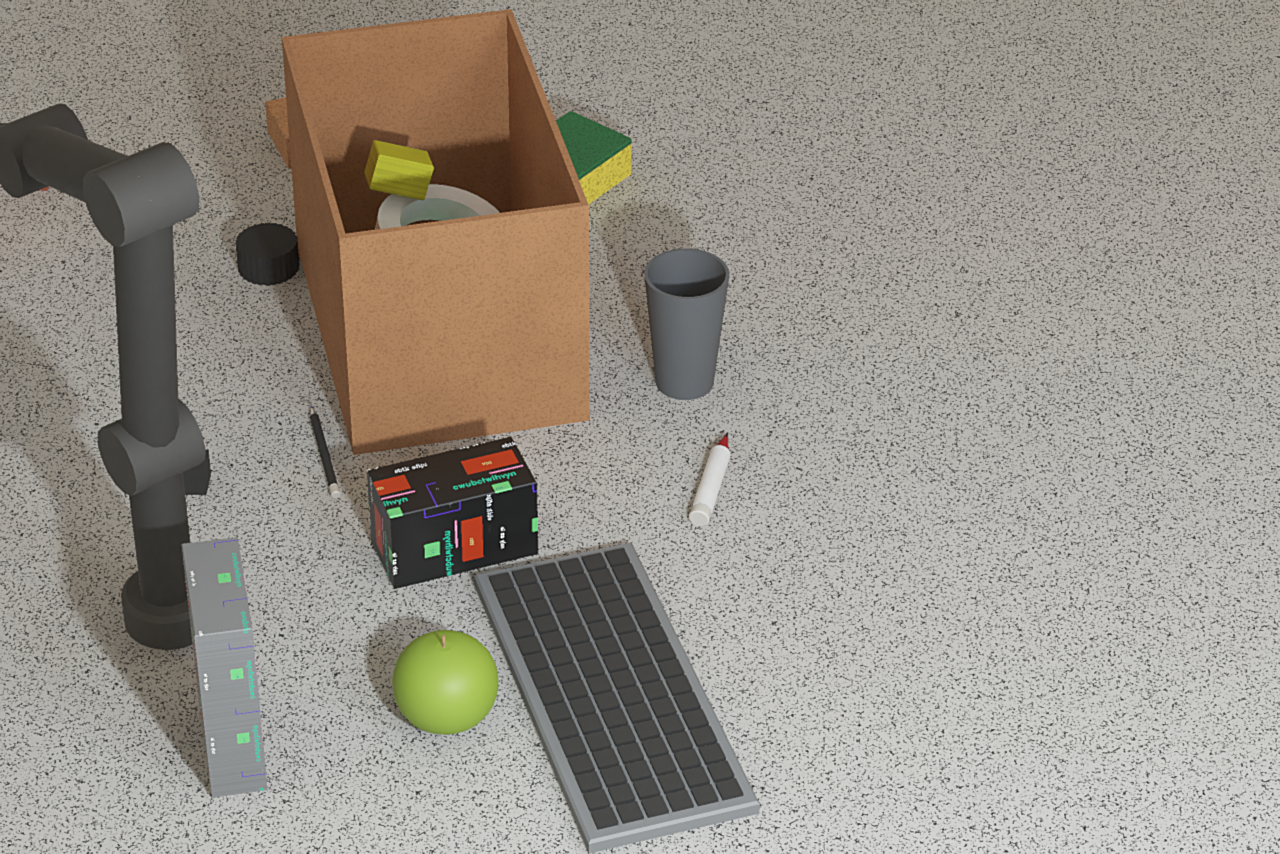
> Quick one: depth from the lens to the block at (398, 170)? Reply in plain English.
Looks like 8.9 feet.
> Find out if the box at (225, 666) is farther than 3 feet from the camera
yep
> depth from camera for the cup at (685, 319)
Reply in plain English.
It's roughly 8.7 feet from the lens.
